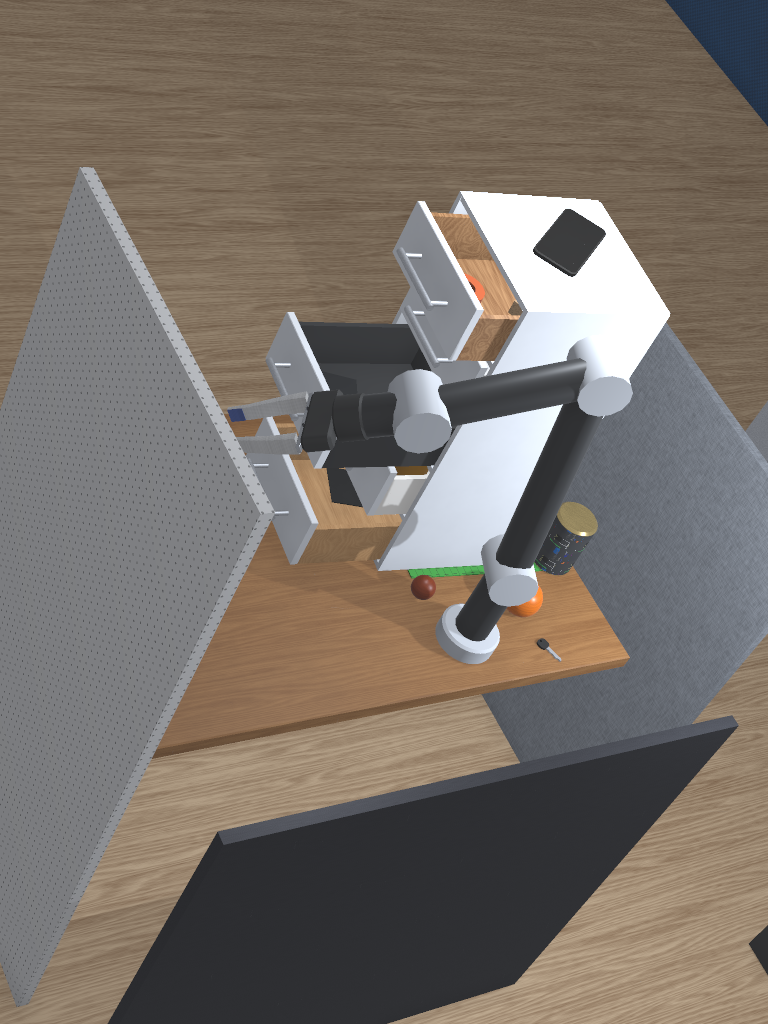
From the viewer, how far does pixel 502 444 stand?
2.71 metres

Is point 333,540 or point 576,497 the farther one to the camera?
point 576,497

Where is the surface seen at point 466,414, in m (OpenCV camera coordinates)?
(0.107, -0.126, 2.353)

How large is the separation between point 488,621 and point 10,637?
0.73 meters

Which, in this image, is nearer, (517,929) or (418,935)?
(418,935)

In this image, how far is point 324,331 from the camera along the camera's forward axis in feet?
8.92

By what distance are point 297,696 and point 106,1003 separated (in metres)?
0.73

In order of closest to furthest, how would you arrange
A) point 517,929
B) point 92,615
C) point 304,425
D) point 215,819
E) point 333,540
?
point 304,425
point 92,615
point 333,540
point 517,929
point 215,819

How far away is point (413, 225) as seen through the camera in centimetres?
259.7

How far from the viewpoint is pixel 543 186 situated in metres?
5.20

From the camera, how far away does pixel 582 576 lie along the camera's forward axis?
11.383ft

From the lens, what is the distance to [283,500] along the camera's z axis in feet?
9.17

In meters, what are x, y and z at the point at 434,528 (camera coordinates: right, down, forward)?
(0.079, 0.026, 2.823)

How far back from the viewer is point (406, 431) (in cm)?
232.7

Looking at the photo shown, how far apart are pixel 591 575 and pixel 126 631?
4.088ft

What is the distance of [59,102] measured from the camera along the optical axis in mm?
4601

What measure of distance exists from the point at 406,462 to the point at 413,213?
1.199 ft

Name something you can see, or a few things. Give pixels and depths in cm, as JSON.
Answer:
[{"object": "phone", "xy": [569, 242], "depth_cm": 262.4}, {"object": "can", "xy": [566, 538], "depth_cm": 294.4}]
